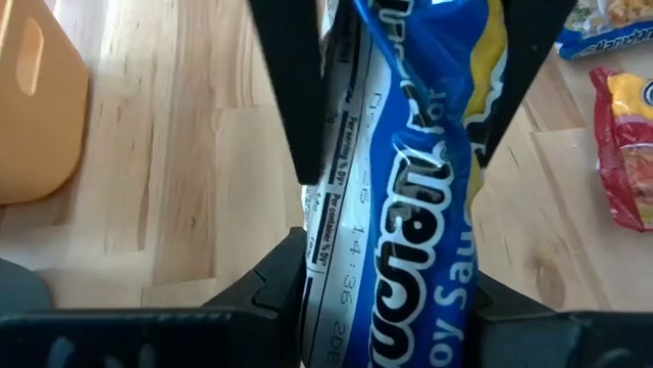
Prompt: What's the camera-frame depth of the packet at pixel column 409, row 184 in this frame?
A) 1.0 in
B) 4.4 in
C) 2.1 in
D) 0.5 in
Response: C

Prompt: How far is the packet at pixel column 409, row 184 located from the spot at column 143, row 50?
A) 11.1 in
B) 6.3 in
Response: A

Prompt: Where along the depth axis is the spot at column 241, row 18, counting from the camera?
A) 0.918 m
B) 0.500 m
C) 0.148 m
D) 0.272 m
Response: D

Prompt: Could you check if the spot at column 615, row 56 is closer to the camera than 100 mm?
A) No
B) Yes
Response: A

